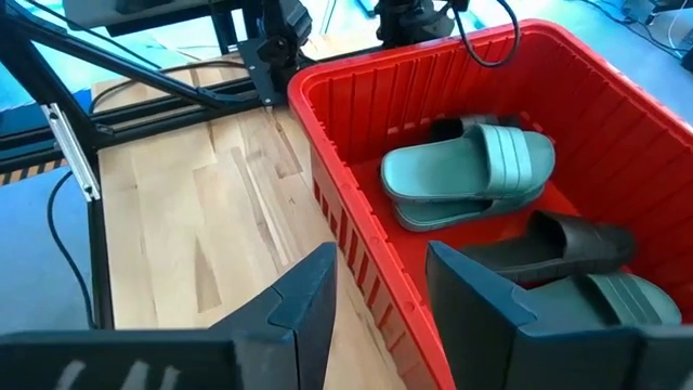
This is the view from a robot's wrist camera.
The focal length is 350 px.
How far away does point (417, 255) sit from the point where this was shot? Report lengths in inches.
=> Close to 20.9 in.
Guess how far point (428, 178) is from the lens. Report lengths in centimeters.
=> 52.2 cm from the camera.
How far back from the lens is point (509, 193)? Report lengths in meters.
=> Somewhere near 0.513 m.
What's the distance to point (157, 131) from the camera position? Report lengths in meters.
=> The depth is 0.666 m.
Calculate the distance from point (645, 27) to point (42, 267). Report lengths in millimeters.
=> Roughly 3722 mm.
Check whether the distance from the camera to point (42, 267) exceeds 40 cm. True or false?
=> True.
